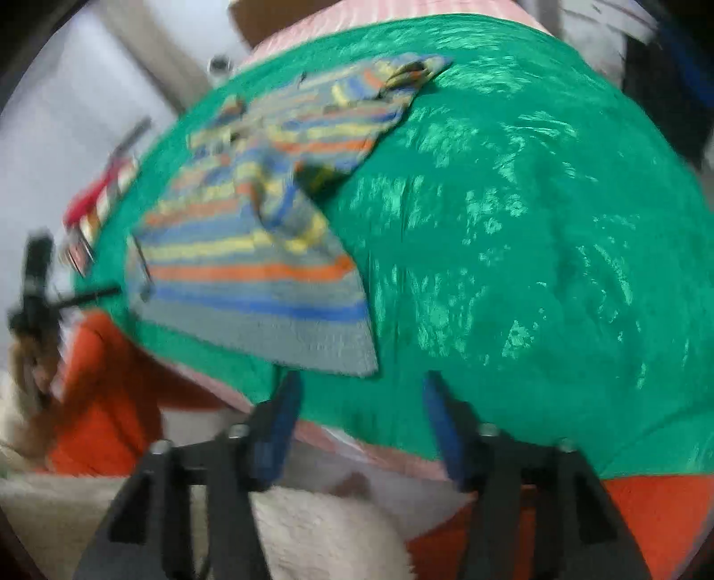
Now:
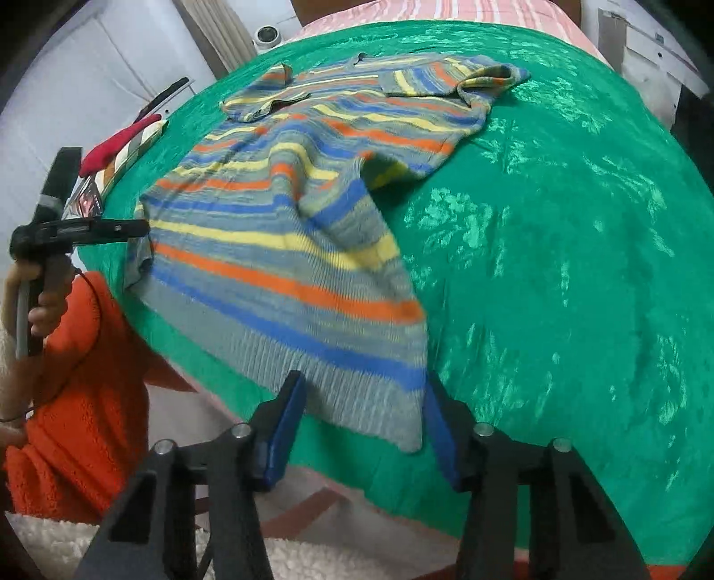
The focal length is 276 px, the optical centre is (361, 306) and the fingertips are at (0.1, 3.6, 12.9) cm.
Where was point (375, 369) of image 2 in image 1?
[328, 316]
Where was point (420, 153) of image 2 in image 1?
[348, 153]
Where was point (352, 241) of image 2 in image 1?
[297, 228]
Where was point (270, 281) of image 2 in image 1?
[245, 270]
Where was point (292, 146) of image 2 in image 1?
[250, 168]
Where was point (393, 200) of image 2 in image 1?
[328, 194]
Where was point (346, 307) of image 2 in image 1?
[299, 273]
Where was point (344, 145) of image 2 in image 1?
[290, 160]
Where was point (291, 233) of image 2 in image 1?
[257, 234]
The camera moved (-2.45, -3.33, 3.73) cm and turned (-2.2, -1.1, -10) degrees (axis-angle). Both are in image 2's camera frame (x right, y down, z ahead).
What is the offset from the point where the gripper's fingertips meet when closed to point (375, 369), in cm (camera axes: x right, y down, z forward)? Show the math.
Same point in image 1: (328, 316)
Lens distortion: small
Without the rotation = (328, 316) rotated by (2.2, 1.1, 10) degrees = (333, 300)
Disparity in y = 300 − 369 = -69 px
Pixels from centre = 300 − 306 = -6 px
Depth = (focal length × move down − pixels from centre × move ahead) / disparity = (276 × (-3.33) − (-6) × 3.73) / (-69) = (-919.08 − (-22.38)) / (-69) = -896.7 / (-69) = 13.0 cm
Right of the camera = (x − centre x) × depth / focal length = (375 − 361) × 13.0 / 276 = 0.7 cm
Down from the camera = (y − centre y) × depth / focal length = (369 − 306) × 13.0 / 276 = 3.0 cm
Offset = (right, down, depth) − fingertips = (0.7, 3.0, 13.0) − (0.1, 3.6, 12.9) = (0.6, -0.6, 0.1) cm
Between the fingers? yes
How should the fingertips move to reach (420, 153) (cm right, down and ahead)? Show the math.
Same point in image 1: (348, 153)
Lens distortion: too large to triangulate
Estimated depth ≈ 16.8 cm
Right of the camera ≈ 4.2 cm
Down from the camera ≈ -10.7 cm
Offset = (right, down, depth) − fingertips = (4.2, -10.7, 16.8) − (0.1, 3.6, 12.9) = (4.1, -14.3, 3.9) cm
Between the fingers? no
